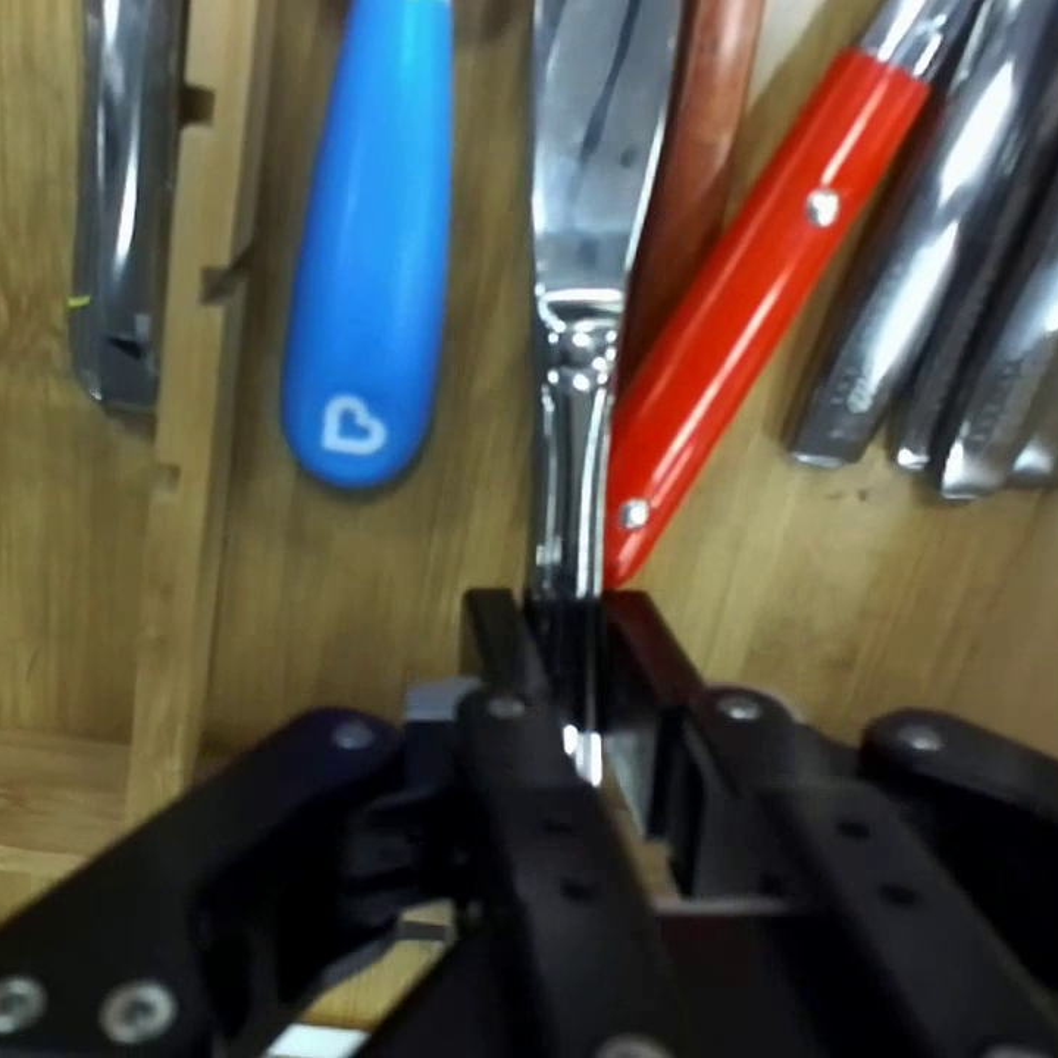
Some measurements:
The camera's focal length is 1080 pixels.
How wide should I open the fingers to get around the red handle @ (747, 315)?
Options: 1.1 inches | 0.6 inches
0.6 inches
Camera-to-red handle @ (747, 315) range?
Options: 10.9 inches | 3.5 inches | 1.9 inches | 6.2 inches
6.2 inches
The red handle @ (747, 315) from the blue handle @ (368, 279), distance?
Options: 2.2 inches | 3.2 inches | 1.5 inches | 4.8 inches
2.2 inches
How far off is the knife from whoever took this picture?
Options: 5.9 inches | 9.8 inches
5.9 inches
